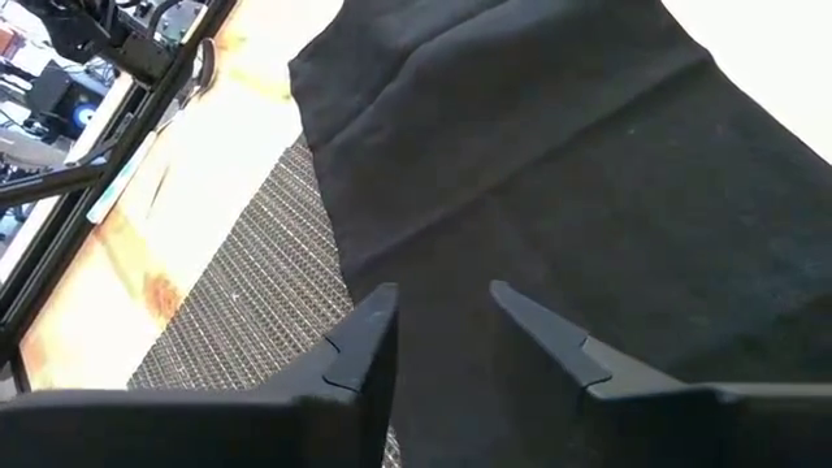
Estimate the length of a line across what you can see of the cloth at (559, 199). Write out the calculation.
Physical span ≈ 24.4 cm
Opposite edges: (340, 260), (793, 136)
Apparent span = √((793 - 340)² + (260 - 136)²) = 470 px
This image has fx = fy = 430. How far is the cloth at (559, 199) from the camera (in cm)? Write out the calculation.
Distance = focal length × physical span / apparent span = 430 × 24.4 / 470 = 22.3 cm
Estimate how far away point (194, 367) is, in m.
0.329
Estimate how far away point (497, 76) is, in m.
0.268
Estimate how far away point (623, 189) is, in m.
0.212
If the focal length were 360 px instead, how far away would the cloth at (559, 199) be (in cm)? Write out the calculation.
Distance = focal length × physical span / apparent span = 360 × 24.4 / 470 = 18.7 cm
